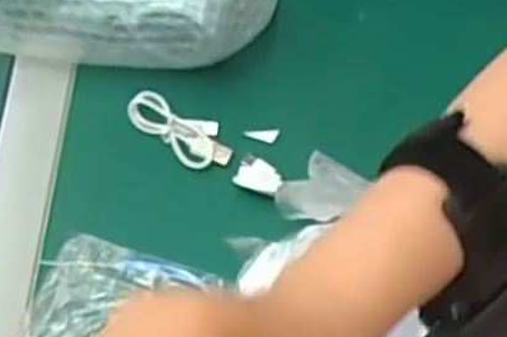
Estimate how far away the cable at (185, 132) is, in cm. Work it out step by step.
Opposite edges: (127, 106), (231, 159)
True size ~ 7.4 cm
Size in the image = sqrt((231 - 127)**2 + (159 - 106)**2) = 117 px
Focal length ~ 890 px
Depth = focal length * true size / size in the image = 890 * 7.4 / 117 = 56.3 cm
